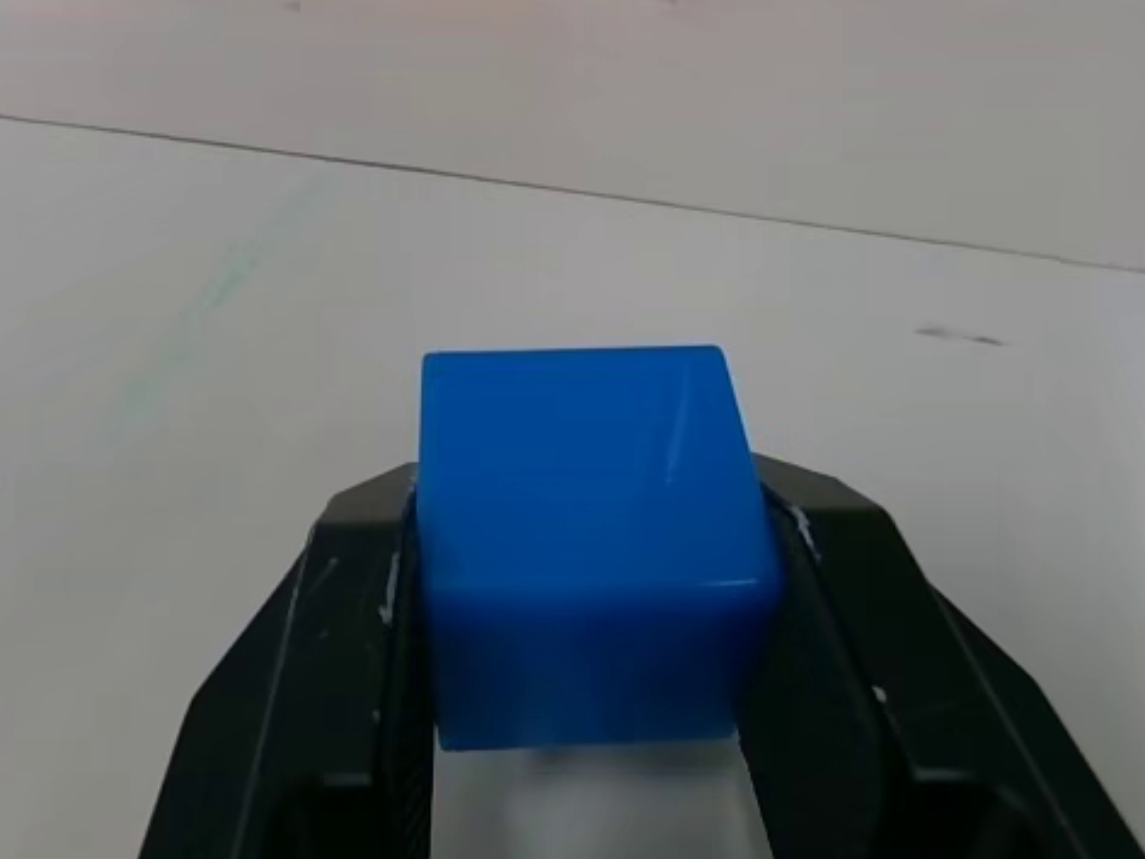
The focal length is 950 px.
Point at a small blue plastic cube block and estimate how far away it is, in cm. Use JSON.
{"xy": [601, 567], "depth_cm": 7.4}
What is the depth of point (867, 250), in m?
0.164
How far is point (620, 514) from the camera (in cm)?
7.7
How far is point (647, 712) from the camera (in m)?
0.085
